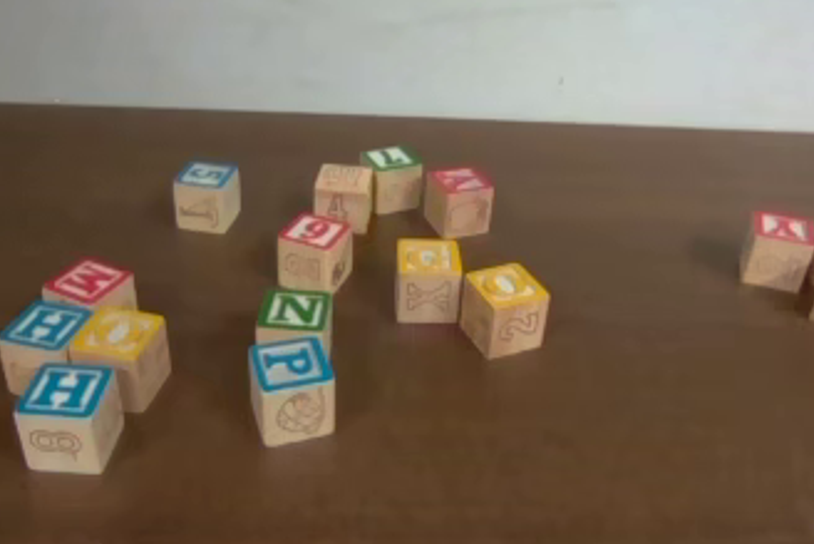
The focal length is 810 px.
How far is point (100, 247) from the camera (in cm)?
45.2
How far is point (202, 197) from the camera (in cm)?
45.9
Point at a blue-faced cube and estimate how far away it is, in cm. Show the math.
Location: (65, 411)
Endpoints: (16, 419), (122, 419)
Size in the image = 122 - 16 = 106 px
Real size ≈ 4.0 cm
Distance = focal length × real size / size in the image = 810 × 4.0 / 106 = 30.6 cm
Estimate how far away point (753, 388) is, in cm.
36.9
